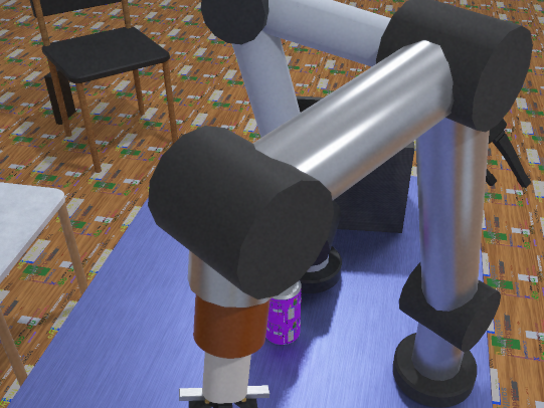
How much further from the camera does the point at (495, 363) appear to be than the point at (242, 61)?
Approx. 0.893 m.
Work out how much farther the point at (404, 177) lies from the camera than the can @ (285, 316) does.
Approx. 0.204 m.
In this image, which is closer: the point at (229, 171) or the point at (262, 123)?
The point at (229, 171).
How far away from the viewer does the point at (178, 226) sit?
Approx. 0.482 m.
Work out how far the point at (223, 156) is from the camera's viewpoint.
Approx. 0.473 m.
